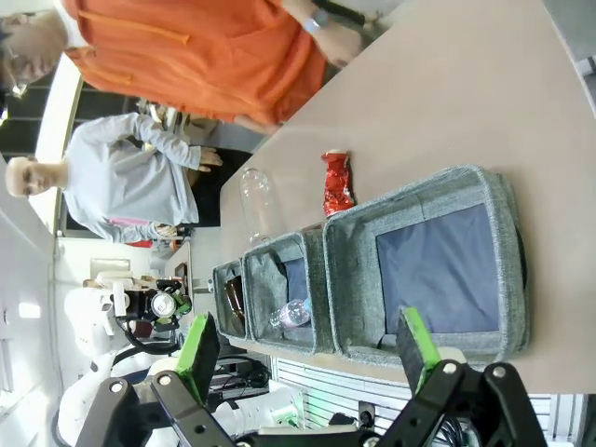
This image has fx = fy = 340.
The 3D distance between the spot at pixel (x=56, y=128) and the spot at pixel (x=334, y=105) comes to 588 cm.
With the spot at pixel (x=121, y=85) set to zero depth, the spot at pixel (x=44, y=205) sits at 364 cm.
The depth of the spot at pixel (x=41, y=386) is 315 cm.
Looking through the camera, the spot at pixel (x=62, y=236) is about 467 cm away.
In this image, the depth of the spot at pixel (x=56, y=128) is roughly 449 cm.
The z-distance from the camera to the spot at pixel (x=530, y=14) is 29 cm.
